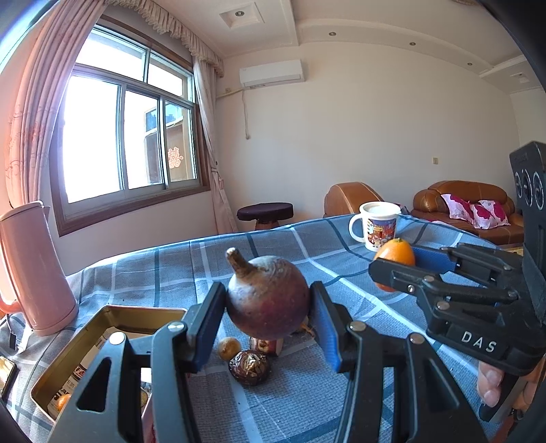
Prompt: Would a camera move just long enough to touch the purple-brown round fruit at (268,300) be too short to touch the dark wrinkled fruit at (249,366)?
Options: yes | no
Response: yes

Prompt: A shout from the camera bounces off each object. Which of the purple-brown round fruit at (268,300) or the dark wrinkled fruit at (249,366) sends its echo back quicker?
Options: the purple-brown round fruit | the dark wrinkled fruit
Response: the purple-brown round fruit

